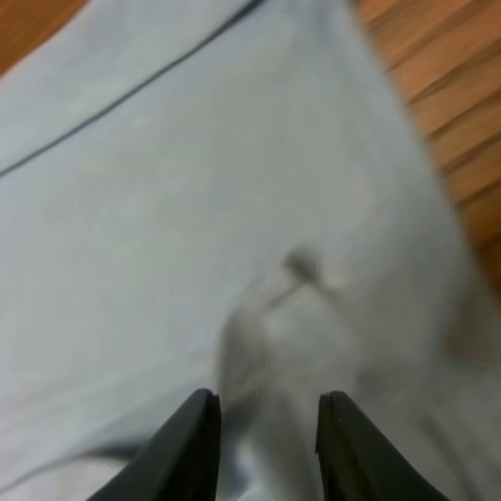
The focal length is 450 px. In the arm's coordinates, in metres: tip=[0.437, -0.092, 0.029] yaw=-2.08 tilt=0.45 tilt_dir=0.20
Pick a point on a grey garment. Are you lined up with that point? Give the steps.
Grey garment: at (50, 256)
Spot straight below the gripper: (308, 356)
Gap right in the picture: about -0.094 m
Gap up in the picture: about 0.025 m
Picture right, in the arm's axes = (cos(yaw), sin(yaw)) = (cos(-2.08), sin(-2.08)) = (-0.487, -0.873)
Picture up, in the arm's axes = (-sin(yaw), cos(yaw)) = (0.873, -0.487)
Move = gap right * picture right + gap up * picture up = -0.094 * (-0.487, -0.873) + 0.025 * (0.873, -0.487) = (0.068, 0.070) m
Target = tip + move = (0.437, -0.092) + (0.068, 0.070) = (0.505, -0.022) m
Distance to move = sqrt(0.068^2 + 0.070^2) = 0.098 m
Lined up (within 0.02 m)? 0.098 >= 0.02, so no
